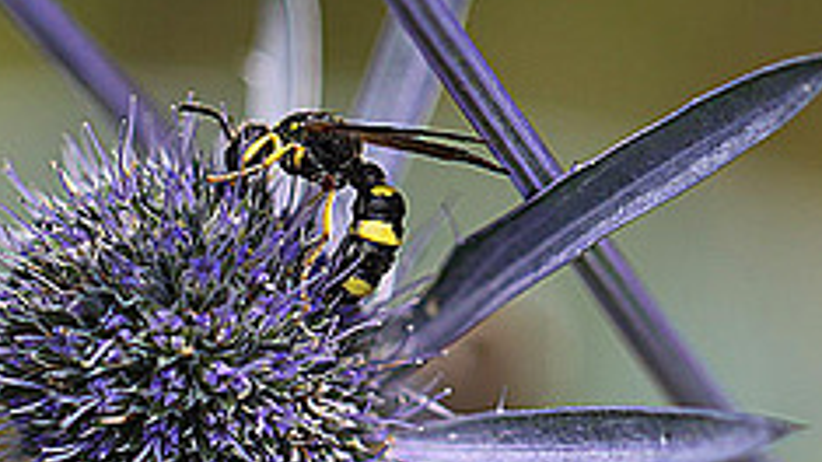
The leaf @ (610, 197) has a depth from the camera of 9.7 cm.
The overall length of the insect on flower @ (341, 169) works out to 1.3 cm.
The insect on flower @ (341, 169) sits 10.6 cm from the camera.
